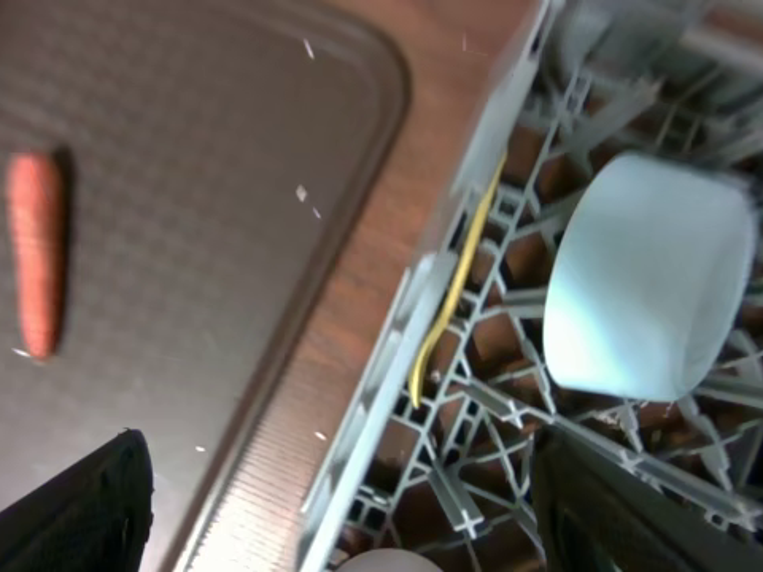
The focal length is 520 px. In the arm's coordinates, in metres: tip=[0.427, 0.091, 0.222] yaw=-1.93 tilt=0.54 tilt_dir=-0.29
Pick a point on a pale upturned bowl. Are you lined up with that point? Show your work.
Pale upturned bowl: at (646, 277)
Spot straight below the gripper: (348, 378)
Offset right in the picture ≈ 0.119 m
Offset up in the picture ≈ 0.049 m
Picture right, in the arm's axes = (cos(yaw), sin(yaw)) = (cos(-1.93), sin(-1.93)) = (-0.352, -0.936)
Picture up, in the arm's axes = (-sin(yaw), cos(yaw)) = (0.936, -0.352)
Move = offset right × picture right + offset up × picture up = 0.119 × (-0.352, -0.936) + 0.049 × (0.936, -0.352) = (0.004, -0.129) m
Goal = tip + move = (0.427, 0.091) + (0.004, -0.129) = (0.431, -0.038) m
Length of the move = √(0.004² + (-0.129)²) = 0.129 m
Lined up (within 0.02 m)? 0.129 ≥ 0.02, so no
